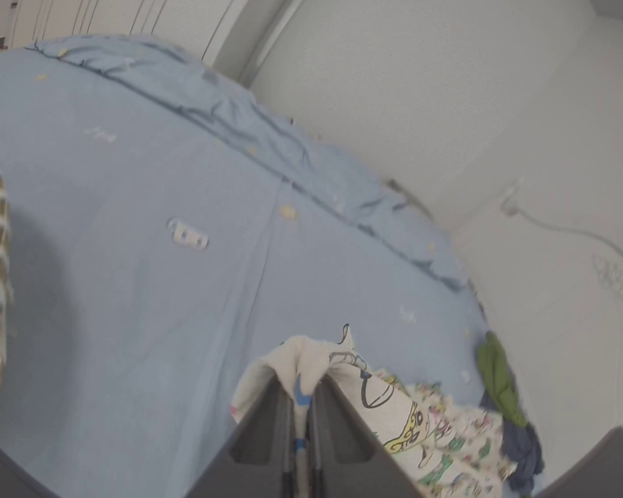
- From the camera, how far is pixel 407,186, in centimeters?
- 162.8 centimeters
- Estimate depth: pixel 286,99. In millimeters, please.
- 1279 millimeters
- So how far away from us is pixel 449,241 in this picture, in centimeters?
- 93.0 centimeters
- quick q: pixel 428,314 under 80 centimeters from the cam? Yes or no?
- yes
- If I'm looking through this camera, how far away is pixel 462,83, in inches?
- 45.5 inches
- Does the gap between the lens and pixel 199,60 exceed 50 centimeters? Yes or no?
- yes
